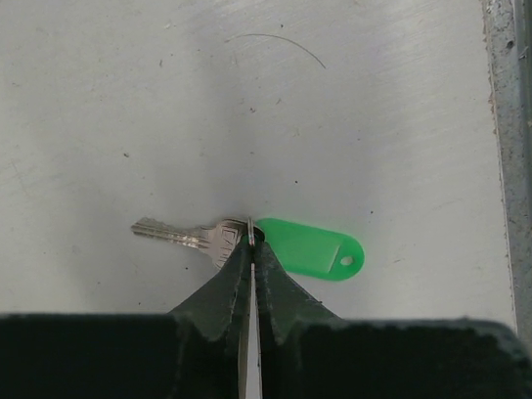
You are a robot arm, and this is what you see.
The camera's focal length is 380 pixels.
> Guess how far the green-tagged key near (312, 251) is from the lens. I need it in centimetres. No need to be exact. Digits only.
15
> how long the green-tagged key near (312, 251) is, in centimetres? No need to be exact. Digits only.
4
